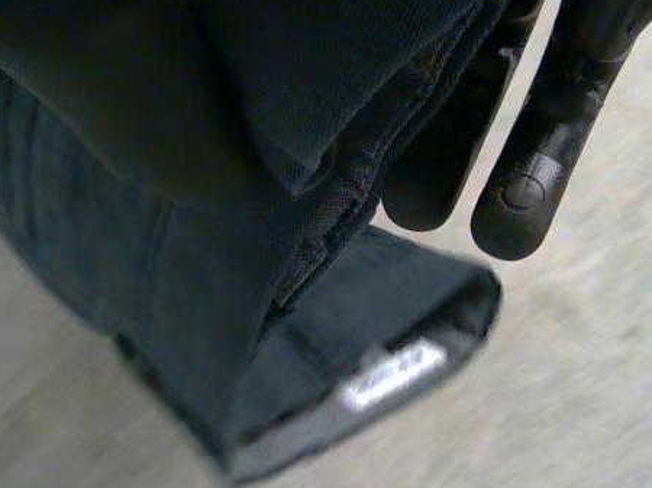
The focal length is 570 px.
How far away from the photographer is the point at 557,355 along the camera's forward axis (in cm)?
54.3

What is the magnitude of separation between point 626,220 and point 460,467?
0.294m

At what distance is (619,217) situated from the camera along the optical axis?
0.568 m

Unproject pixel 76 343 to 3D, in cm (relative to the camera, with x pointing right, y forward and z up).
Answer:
(-24.4, 55.8, -9.8)

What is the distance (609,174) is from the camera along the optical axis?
1.897 feet

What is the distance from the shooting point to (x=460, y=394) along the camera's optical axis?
21.18 inches

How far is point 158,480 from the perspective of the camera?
1.730 feet

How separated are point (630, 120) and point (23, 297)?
64.6cm

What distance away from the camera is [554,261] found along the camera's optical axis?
0.562 m

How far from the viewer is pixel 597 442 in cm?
52.5

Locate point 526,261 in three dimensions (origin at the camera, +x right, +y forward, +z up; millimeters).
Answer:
(199, 563, -17)

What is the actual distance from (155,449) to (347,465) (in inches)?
7.04

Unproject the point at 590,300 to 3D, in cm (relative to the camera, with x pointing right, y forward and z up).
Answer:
(25.8, 55.3, -5.5)

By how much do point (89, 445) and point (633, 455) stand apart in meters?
0.508

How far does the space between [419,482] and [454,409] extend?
0.074m

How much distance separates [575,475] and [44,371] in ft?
1.678

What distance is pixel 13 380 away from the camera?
1.809 feet

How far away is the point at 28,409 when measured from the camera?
1.788 ft
